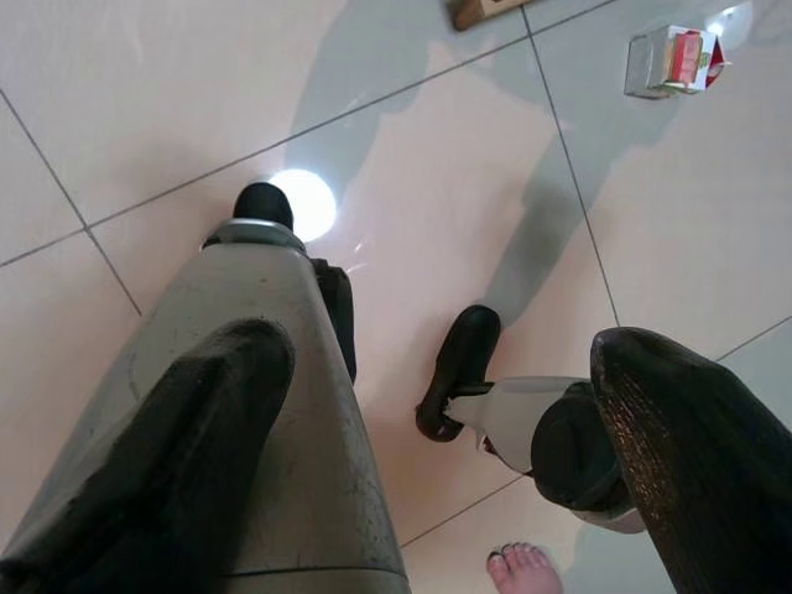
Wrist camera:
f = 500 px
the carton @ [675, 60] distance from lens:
631 mm
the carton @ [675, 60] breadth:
81 mm
